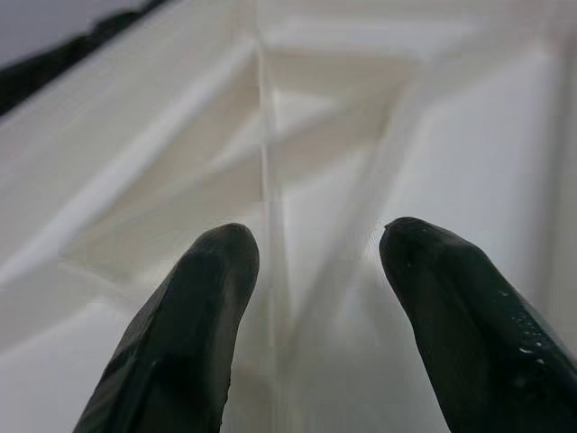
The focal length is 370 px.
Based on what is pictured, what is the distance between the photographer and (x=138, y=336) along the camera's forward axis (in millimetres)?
62

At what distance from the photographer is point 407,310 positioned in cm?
9.2

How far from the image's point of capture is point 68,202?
17.0 centimetres

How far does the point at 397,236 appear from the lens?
0.304ft

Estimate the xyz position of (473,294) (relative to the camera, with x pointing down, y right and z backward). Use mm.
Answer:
(14, 31, -63)

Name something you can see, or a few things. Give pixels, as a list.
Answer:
- ribbed underside (271,163)

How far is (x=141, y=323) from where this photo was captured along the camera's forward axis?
0.063 meters

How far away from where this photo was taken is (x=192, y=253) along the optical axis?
77 millimetres

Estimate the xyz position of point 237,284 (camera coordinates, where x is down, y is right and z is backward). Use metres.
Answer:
(0.016, -0.012, -0.083)

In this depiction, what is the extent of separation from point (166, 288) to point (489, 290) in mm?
58

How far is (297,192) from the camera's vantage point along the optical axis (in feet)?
0.535

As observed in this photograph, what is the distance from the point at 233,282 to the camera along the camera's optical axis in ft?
0.256
